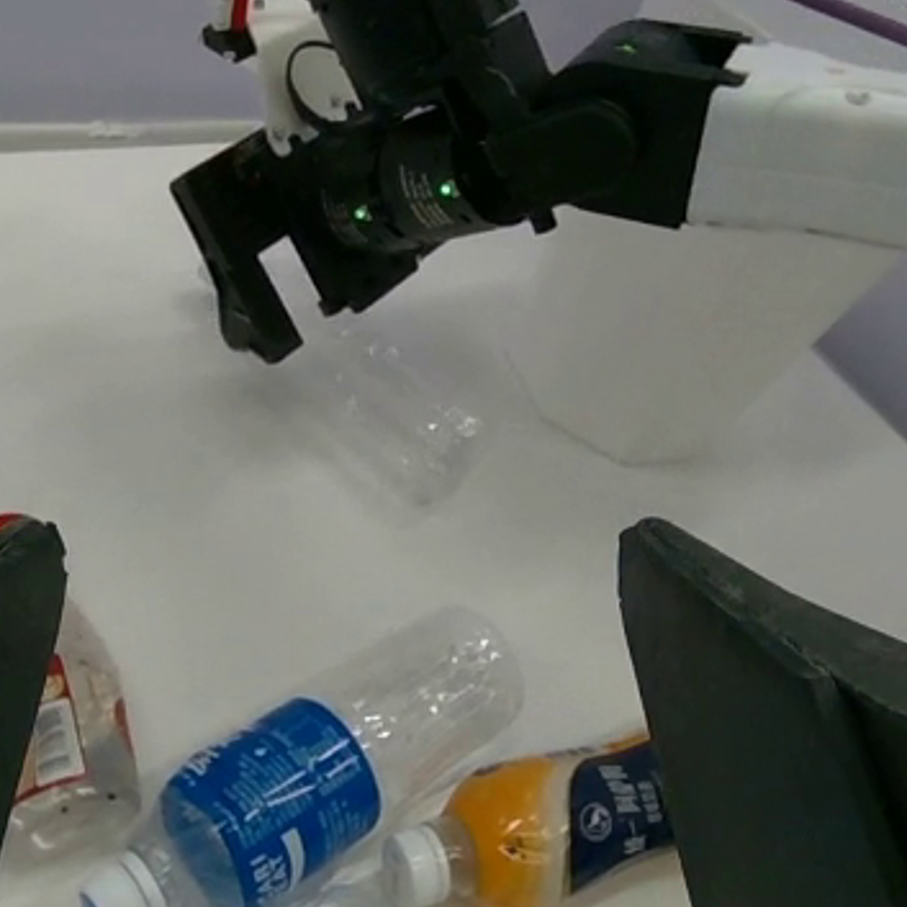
### If the blue-labelled bottle seen at (278,800) slid steadily rightward across the picture while the white cap seen at (124,903) stayed put, would their side-to-side gap shrink at first?
No

### After rotating the image 180 degrees, does the white cap seen at (124,903) appear to the left of the blue-labelled bottle seen at (278,800)?
No

